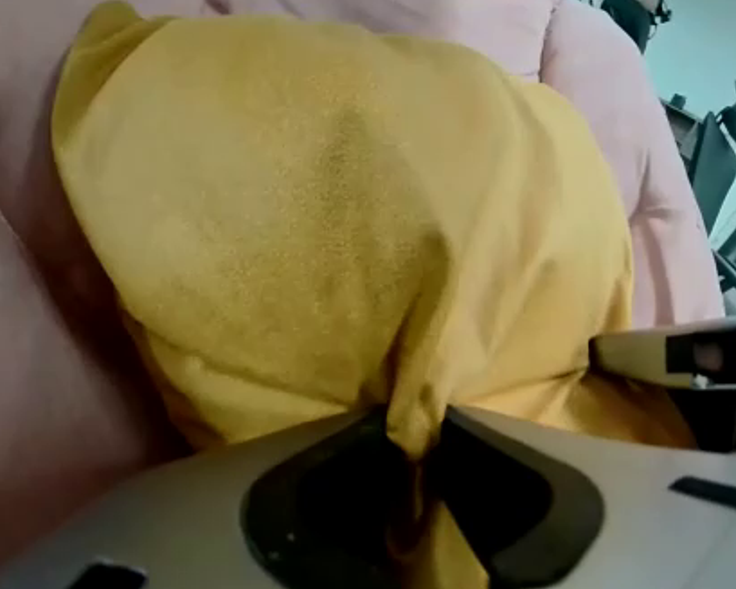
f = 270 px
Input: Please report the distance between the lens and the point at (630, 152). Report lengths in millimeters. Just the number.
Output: 185
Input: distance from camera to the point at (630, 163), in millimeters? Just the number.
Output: 188
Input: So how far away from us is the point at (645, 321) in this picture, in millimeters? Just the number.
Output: 189
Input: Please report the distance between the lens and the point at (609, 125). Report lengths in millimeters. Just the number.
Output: 191
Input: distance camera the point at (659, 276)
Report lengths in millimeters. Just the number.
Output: 180
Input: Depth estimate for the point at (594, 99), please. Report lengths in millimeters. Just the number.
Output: 194
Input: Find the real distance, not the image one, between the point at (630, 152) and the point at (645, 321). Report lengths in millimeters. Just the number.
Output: 183
